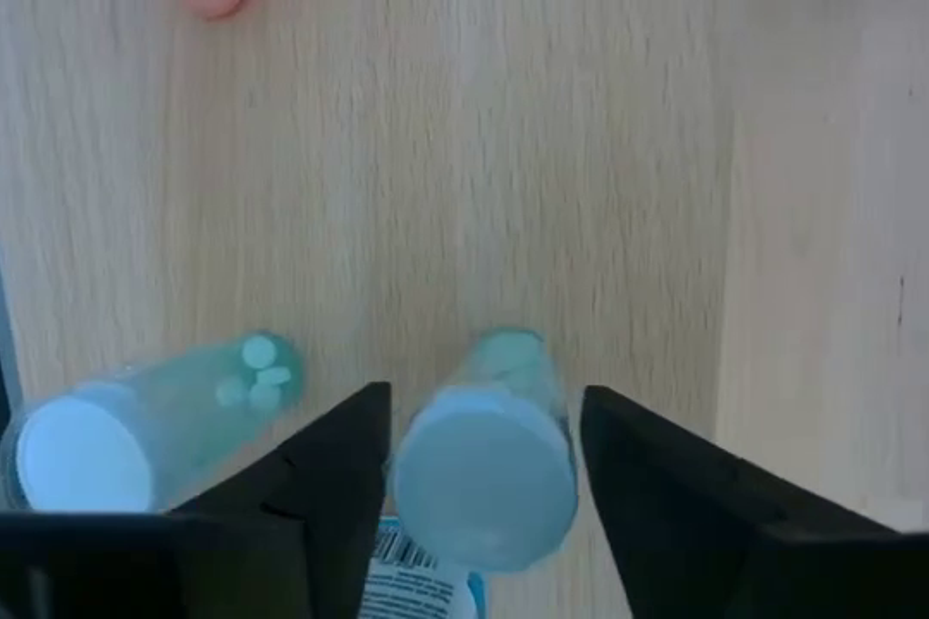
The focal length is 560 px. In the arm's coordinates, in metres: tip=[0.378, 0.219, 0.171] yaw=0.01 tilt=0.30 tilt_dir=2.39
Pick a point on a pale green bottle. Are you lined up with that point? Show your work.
Pale green bottle: pixel (484, 465)
Going straight down, the gripper lands at: (490, 411)
Gap right in the picture ~ 0.004 m
Gap up in the picture ~ 0.003 m
Picture right, in the arm's axes = (cos(yaw), sin(yaw)) = (cos(0.01), sin(0.01)) = (1.000, 0.010)
Picture up, in the arm's axes = (-sin(yaw), cos(yaw)) = (-0.010, 1.000)
Move = gap right * picture right + gap up * picture up = 0.004 * (1.000, 0.010) + 0.003 * (-0.010, 1.000) = (0.004, 0.003) m
New position = tip + move = (0.378, 0.219) + (0.004, 0.003) = (0.382, 0.222) m
Length of the move = sqrt(0.004**2 + 0.003**2) = 0.005 m
Lined up (within 0.02 m)? 0.005 < 0.02, so yes
